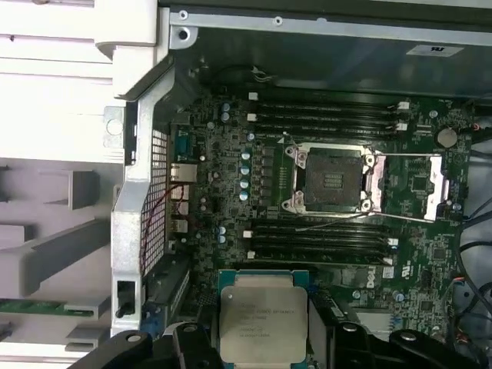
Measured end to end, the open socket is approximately 14 cm.
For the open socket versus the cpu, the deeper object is the open socket.
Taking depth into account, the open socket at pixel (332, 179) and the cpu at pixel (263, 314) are 20 cm apart.
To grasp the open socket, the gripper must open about 7 cm.
